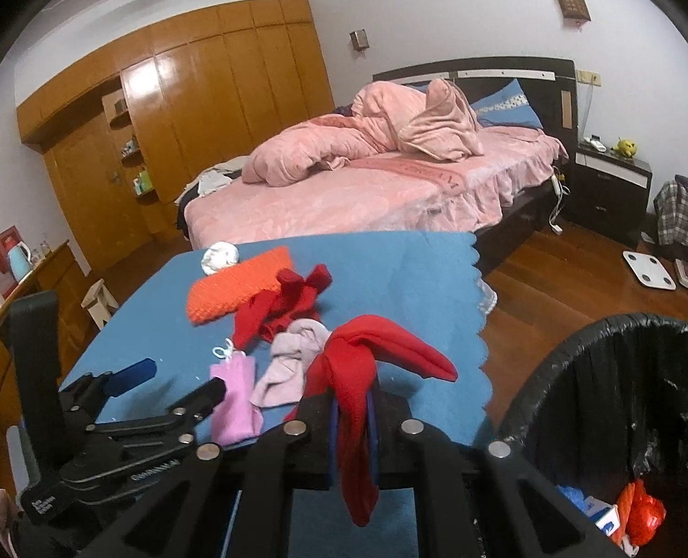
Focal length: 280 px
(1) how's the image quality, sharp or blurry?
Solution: fairly sharp, a bit grainy
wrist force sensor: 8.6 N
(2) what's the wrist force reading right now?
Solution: The wrist force sensor reads 8.6 N.
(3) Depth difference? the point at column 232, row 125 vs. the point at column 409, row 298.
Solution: 2.317m.
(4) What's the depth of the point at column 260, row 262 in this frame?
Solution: 0.362m.
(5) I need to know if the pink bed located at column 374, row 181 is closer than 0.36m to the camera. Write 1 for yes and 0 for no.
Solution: 0
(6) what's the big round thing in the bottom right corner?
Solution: It's a bin lined with a black plastic bag.
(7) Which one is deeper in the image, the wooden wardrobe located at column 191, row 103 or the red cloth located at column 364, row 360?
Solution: The wooden wardrobe.
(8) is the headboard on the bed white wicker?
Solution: No, the headboard is mostly black with a smooth panel look.
